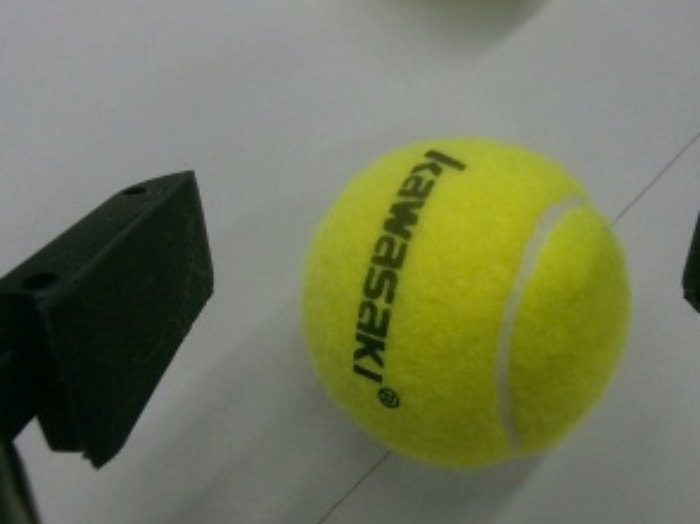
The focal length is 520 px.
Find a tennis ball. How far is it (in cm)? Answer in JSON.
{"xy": [466, 280], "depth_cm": 7.9}
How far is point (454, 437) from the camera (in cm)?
8.6
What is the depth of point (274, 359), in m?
0.128
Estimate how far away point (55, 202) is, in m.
0.135
